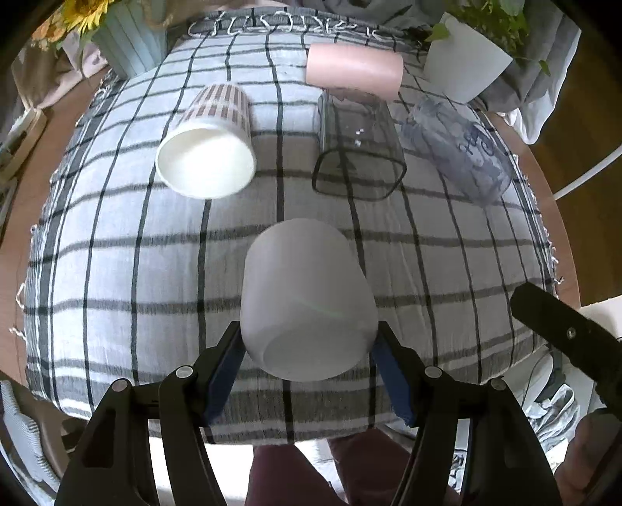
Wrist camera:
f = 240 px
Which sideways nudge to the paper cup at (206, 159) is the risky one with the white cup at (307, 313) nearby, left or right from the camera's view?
right
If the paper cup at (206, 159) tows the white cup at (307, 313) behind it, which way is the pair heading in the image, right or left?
left
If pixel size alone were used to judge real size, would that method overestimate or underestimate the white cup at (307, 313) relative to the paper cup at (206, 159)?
overestimate
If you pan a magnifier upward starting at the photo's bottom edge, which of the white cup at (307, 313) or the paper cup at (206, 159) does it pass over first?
the white cup
